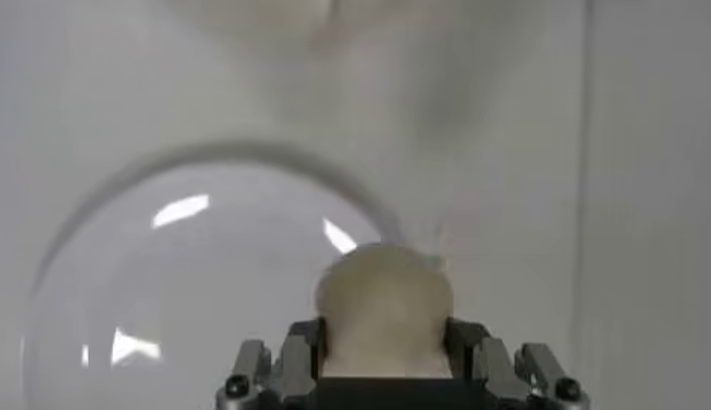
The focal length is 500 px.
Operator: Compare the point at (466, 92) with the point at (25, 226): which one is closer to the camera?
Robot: The point at (25, 226).
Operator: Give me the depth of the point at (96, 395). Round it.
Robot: Around 0.40 m.
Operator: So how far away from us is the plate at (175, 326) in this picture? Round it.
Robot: Around 0.42 m.
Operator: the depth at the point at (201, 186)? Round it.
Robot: Around 0.41 m.
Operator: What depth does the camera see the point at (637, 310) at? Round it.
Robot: Around 0.42 m.
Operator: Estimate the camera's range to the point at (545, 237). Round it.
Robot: Around 0.48 m.
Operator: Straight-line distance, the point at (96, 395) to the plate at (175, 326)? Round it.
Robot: Around 0.08 m.
